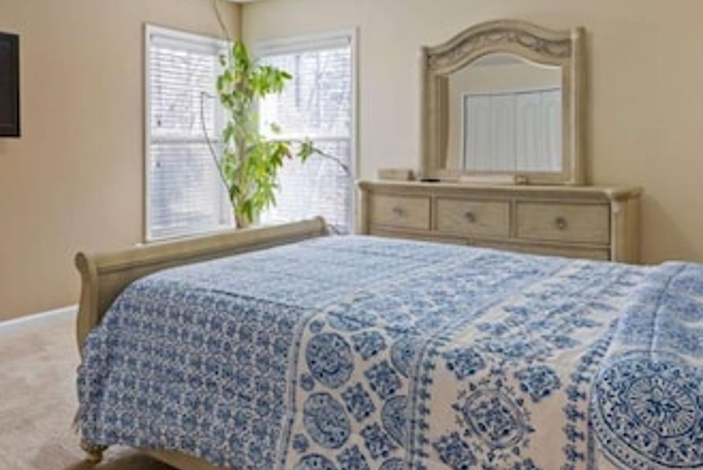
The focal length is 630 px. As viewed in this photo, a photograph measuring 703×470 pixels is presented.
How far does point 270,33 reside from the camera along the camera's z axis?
504 centimetres

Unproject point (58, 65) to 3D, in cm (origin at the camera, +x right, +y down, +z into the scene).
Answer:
(-191, -111, 375)

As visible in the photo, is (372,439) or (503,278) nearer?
(372,439)

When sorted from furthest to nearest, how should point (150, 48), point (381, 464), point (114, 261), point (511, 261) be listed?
point (150, 48), point (511, 261), point (114, 261), point (381, 464)

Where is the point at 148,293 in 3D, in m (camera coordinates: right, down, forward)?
(-0.70, 0.20, 2.10)

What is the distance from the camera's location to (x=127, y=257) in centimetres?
225

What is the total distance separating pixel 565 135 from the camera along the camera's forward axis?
157 inches

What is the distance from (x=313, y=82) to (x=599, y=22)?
2.03 m

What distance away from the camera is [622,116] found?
12.8 feet

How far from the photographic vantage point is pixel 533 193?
3.75m

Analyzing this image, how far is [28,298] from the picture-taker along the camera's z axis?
378cm

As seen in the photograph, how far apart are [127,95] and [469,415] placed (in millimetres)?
3583

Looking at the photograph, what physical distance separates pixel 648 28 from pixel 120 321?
10.7 ft

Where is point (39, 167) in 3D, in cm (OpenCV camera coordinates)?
(-200, -42, 374)

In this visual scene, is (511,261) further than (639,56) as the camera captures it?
No

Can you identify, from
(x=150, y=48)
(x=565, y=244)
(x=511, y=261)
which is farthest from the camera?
(x=150, y=48)

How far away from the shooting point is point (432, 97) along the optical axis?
4322 millimetres

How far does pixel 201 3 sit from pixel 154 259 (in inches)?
125

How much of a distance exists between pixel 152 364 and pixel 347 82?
322 centimetres

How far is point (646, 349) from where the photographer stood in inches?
62.0

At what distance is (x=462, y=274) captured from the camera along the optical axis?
2433 millimetres

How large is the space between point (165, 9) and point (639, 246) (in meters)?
3.51

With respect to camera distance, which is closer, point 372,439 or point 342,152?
point 372,439
